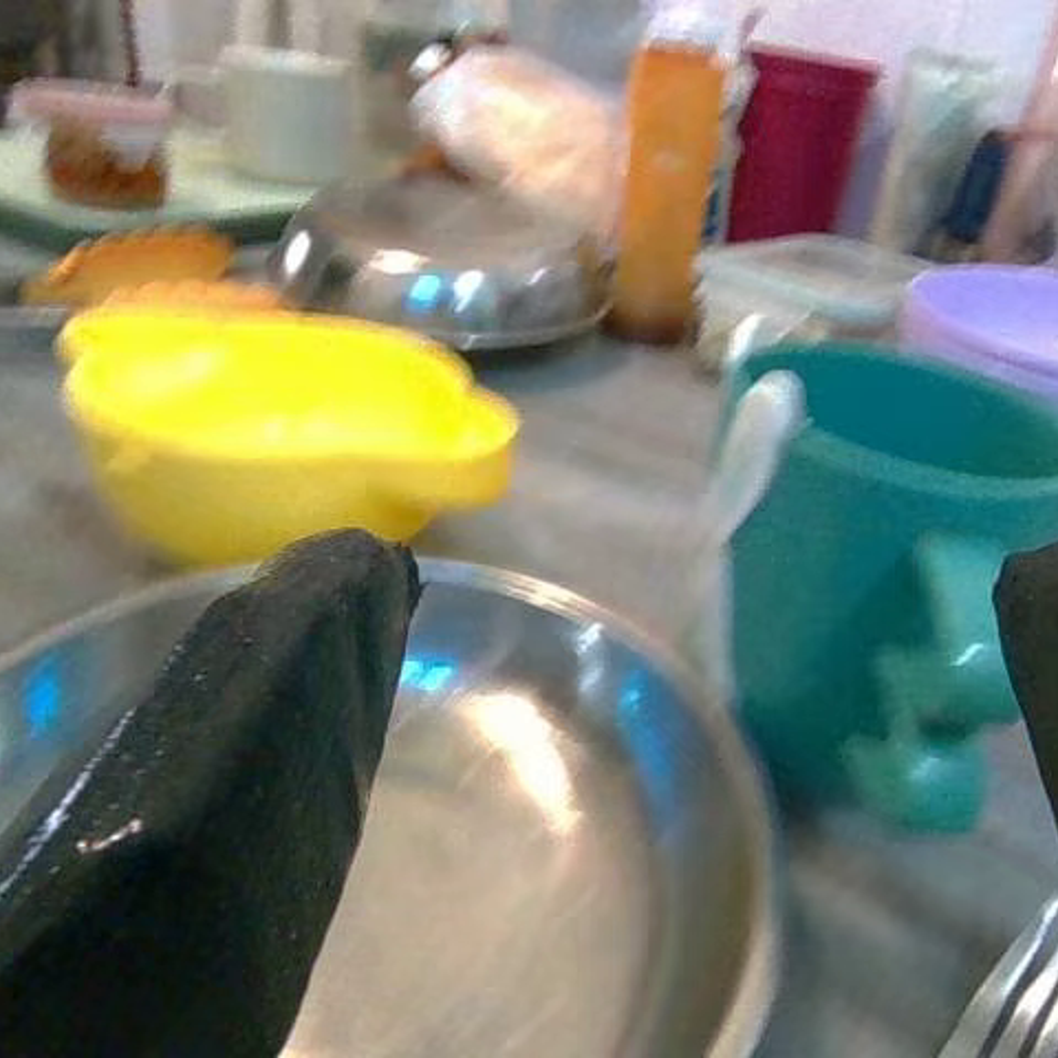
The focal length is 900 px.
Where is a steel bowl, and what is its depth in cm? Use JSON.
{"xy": [499, 292], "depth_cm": 41.5}
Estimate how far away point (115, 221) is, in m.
0.526
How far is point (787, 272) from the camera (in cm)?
45.0
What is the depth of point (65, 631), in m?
0.182
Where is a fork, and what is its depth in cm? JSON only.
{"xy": [1041, 1015], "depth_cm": 16.7}
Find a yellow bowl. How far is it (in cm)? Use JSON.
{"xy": [267, 395], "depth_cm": 28.3}
